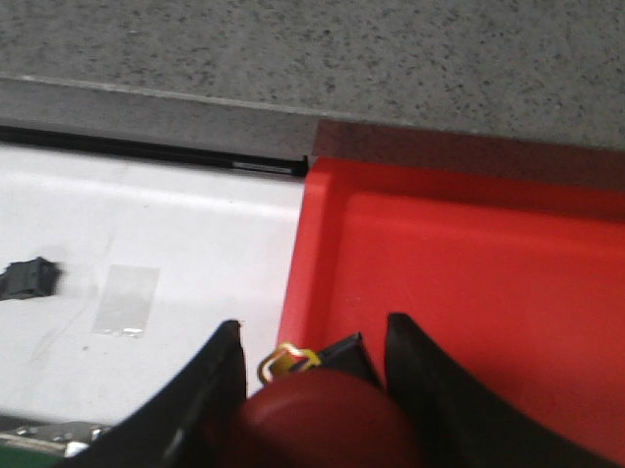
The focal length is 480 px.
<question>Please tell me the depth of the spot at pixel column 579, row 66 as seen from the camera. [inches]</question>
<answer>8.5 inches or so.</answer>
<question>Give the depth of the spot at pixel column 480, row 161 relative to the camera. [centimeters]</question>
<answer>Depth: 22.9 centimeters.</answer>
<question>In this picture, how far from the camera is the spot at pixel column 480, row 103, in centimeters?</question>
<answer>Somewhere near 21.1 centimeters.</answer>
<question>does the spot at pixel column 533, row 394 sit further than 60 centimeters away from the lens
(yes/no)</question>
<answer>no</answer>
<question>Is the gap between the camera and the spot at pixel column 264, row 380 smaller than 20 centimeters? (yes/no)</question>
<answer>yes</answer>
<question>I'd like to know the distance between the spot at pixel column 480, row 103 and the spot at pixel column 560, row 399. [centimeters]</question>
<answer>Roughly 15.9 centimeters.</answer>
